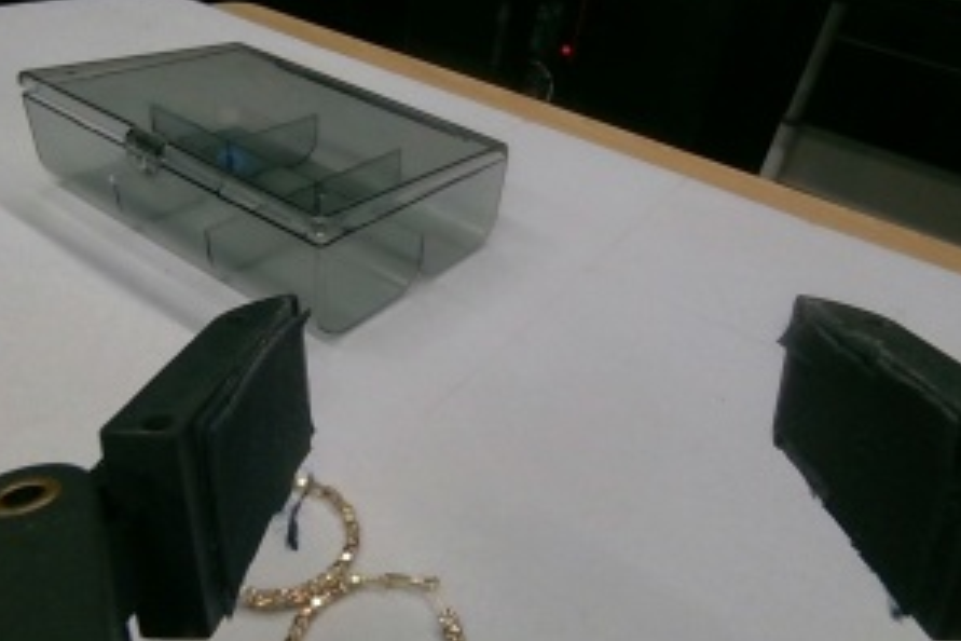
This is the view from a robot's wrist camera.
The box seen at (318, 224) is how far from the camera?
23.9 centimeters
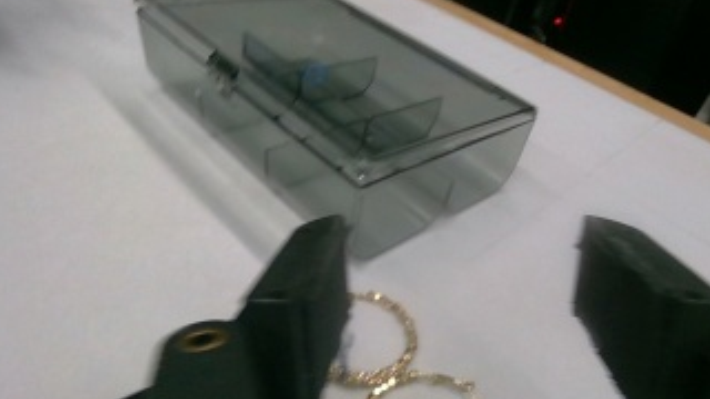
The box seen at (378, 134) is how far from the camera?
26.1 centimeters
